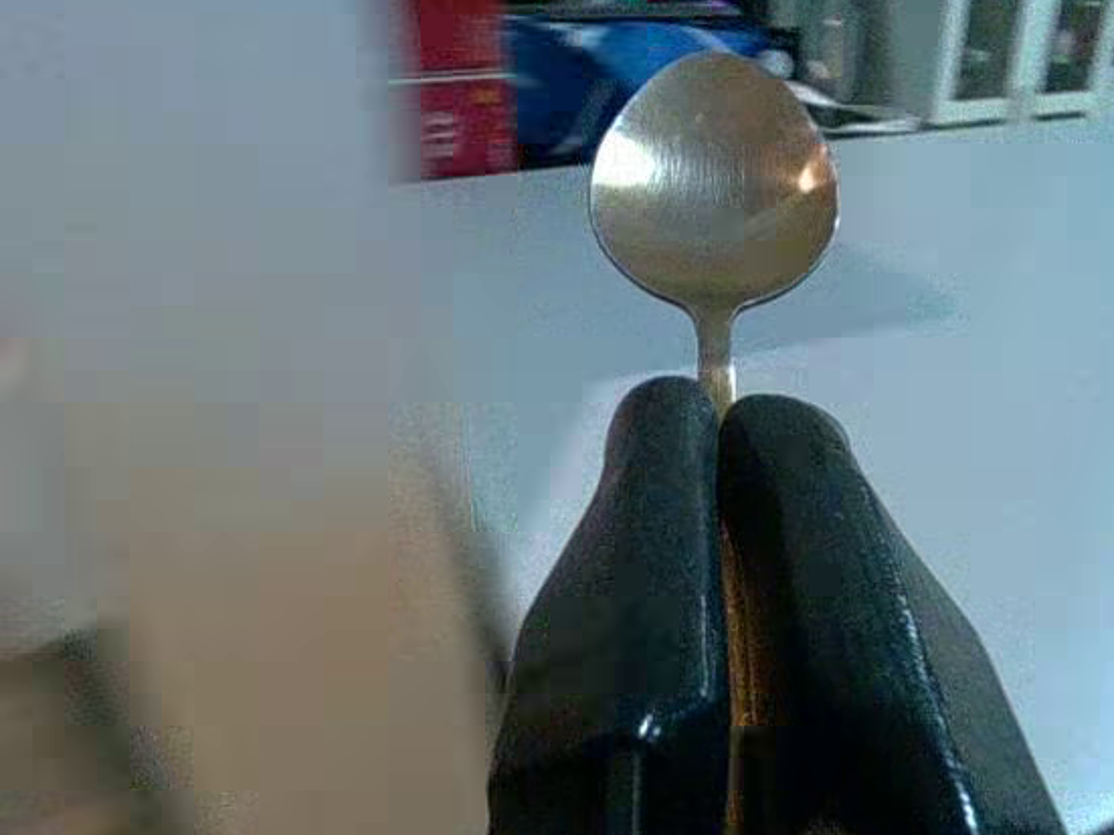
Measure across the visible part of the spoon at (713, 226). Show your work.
Physical size ≈ 3.7 cm
Endpoints: (636, 281), (826, 147)
Size in pixels = √((826 − 636)² + (281 − 147)²) = 232 px
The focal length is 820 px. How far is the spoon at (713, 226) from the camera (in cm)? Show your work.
Depth = focal length × physical size / size in pixels = 820 × 3.7 / 232 = 13.1 cm
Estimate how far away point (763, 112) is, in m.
0.134
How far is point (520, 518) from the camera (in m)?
0.320
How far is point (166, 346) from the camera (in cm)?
16.9
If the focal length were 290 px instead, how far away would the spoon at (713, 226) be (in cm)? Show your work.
Depth = focal length × physical size / size in pixels = 290 × 3.7 / 232 = 4.6 cm
